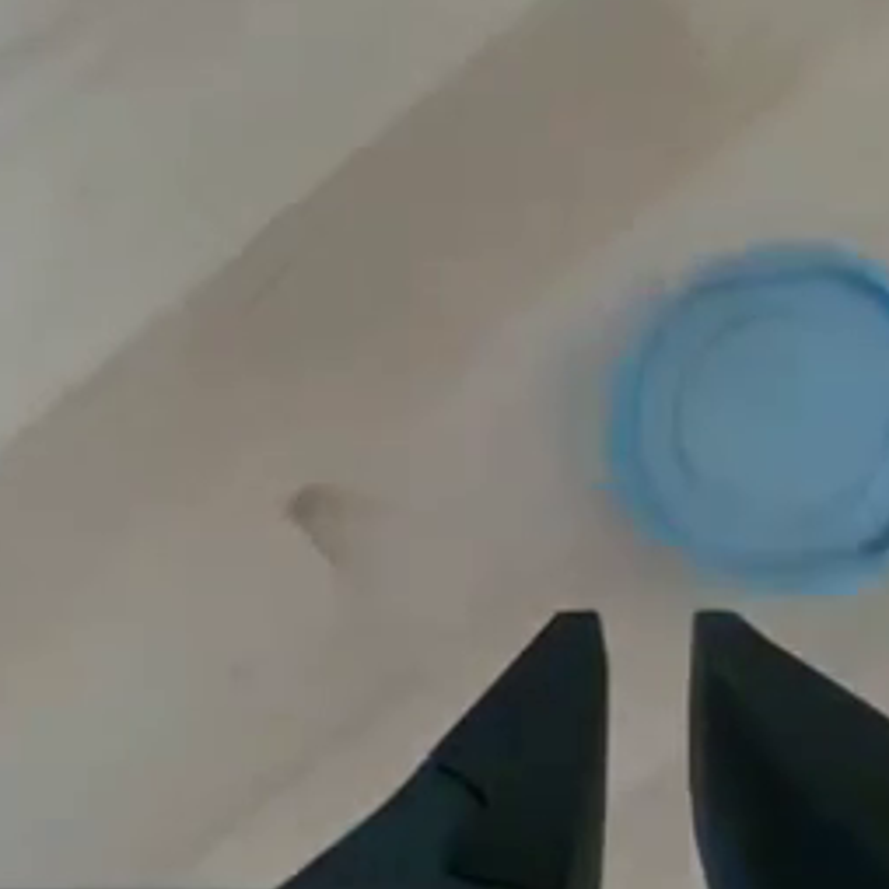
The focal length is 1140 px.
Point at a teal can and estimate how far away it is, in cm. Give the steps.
Position in the image: (782, 421)
Opposite edges: (787, 246), (787, 589)
Size in pixels = 589 - 246 = 343 px
Actual size ≈ 6.9 cm
Depth = focal length · actual size / size in pixels = 1140 · 6.9 / 343 = 22.9 cm
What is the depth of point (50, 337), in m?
0.238
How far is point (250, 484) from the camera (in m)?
0.240
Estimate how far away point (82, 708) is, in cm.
24.1
